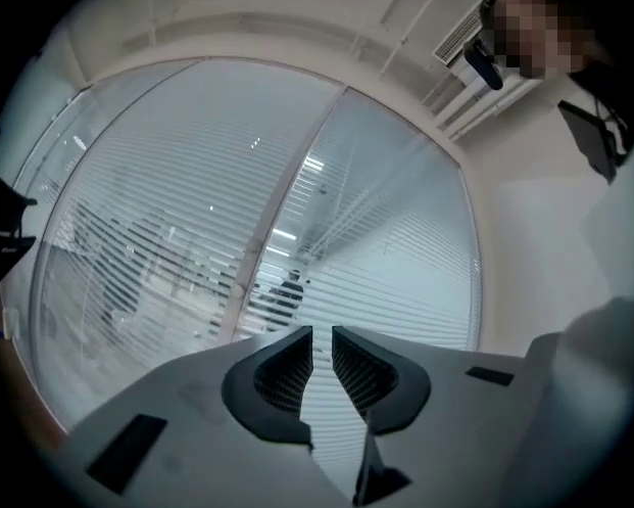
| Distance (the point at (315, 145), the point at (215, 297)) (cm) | 57.5 |
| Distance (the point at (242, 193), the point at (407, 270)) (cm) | 56.9 |
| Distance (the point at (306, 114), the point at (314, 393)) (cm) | 96.3 |
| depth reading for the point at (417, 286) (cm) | 48.4 |
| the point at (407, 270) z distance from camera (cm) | 48.4 |
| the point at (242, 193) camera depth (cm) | 37.7 |
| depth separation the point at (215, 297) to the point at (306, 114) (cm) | 21.1 |
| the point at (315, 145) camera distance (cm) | 49.6 |
